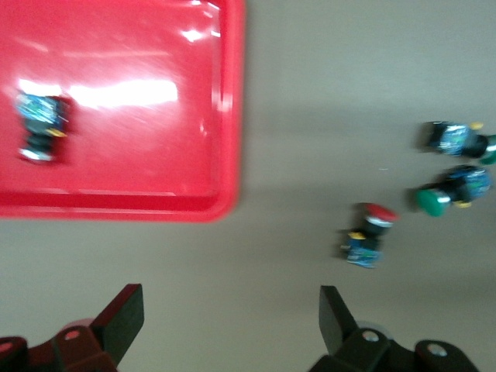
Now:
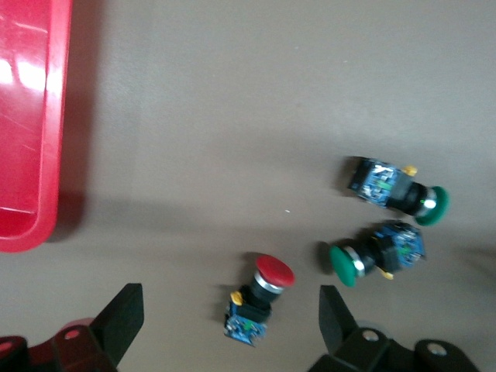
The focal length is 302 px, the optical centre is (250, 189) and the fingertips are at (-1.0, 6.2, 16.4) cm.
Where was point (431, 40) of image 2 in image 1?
[482, 26]
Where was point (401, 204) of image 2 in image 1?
[472, 151]
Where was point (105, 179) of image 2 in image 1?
[257, 166]
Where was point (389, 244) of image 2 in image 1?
[461, 182]
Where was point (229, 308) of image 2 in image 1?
[346, 246]
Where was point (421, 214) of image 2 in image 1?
[486, 156]
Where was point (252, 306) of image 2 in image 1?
[370, 239]
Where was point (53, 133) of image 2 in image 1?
[227, 142]
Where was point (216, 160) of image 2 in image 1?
[330, 139]
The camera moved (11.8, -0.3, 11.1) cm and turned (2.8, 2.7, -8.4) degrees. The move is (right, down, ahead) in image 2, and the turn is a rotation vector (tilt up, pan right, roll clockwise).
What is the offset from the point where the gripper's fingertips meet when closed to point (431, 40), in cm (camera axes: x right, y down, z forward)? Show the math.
In image 1: (482, 26)
Lens distortion: small
Without the rotation = (482, 26) rotated by (-2.8, -2.7, 8.4) degrees = (474, 82)
Disparity in x = 474 - 431 = 43 px
Pixels from centre = 474 - 250 = 224 px
Depth = (focal length * move right - pixels from centre * move ahead) / disparity = (302 * 11.8 - 224 * 11.1) / 43 = (3563.6 - 2486.4) / 43 = 1077.2 / 43 = 25.1 cm
Right of the camera ≈ 15.2 cm
Down from the camera ≈ -12.5 cm
Offset = (right, down, depth) - fingertips = (15.2, -12.5, 25.1) - (-1.0, 6.2, 16.4) = (16.2, -18.7, 8.7) cm
If I closed now, would that point be between the fingertips? no
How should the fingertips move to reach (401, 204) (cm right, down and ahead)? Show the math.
In image 1: (472, 151)
Lens distortion: small
Without the rotation = (472, 151) rotated by (-2.8, -2.7, 8.4) degrees = (452, 197)
Disparity in x = 452 - 401 = 51 px
Pixels from centre = 452 - 250 = 202 px
Depth = (focal length * move right - pixels from centre * move ahead) / disparity = (302 * 11.8 - 202 * 11.1) / 51 = (3563.6 - 2242.2) / 51 = 1321.4 / 51 = 25.9 cm
Right of the camera ≈ 13.1 cm
Down from the camera ≈ 1.4 cm
Offset = (right, down, depth) - fingertips = (13.1, 1.4, 25.9) - (-1.0, 6.2, 16.4) = (14.1, -4.8, 9.5) cm
If I closed now, would that point be between the fingertips? no
